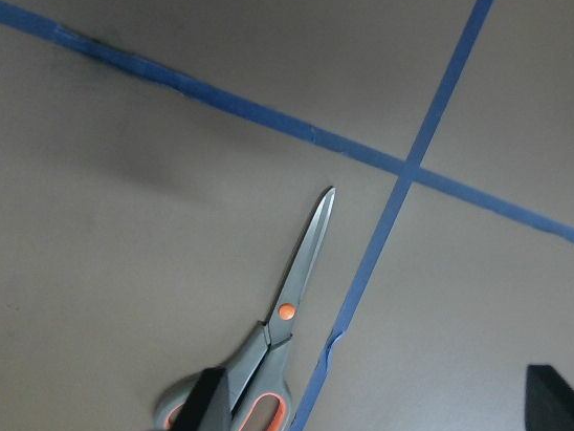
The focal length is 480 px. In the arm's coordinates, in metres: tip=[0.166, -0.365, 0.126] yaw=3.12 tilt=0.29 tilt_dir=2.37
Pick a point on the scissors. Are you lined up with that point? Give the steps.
Scissors: pixel (255, 372)
Spot straight below the gripper: (305, 232)
Error right in the image ≈ -0.035 m
Error up in the image ≈ -0.091 m
Image right, in the arm's axes = (cos(yaw), sin(yaw)) = (cos(3.12), sin(3.12)) = (-1.000, 0.022)
Image up, in the arm's axes = (-sin(yaw), cos(yaw)) = (-0.022, -1.000)
Move = error right × image right + error up × image up = -0.035 × (-1.000, 0.022) + (-0.091) × (-0.022, -1.000) = (0.037, 0.090) m
New position = tip + move = (0.166, -0.365) + (0.037, 0.090) = (0.203, -0.275) m
Distance to move = √(0.037² + 0.090²) = 0.097 m
Lined up (within 0.02 m)? 0.097 ≥ 0.02, so no
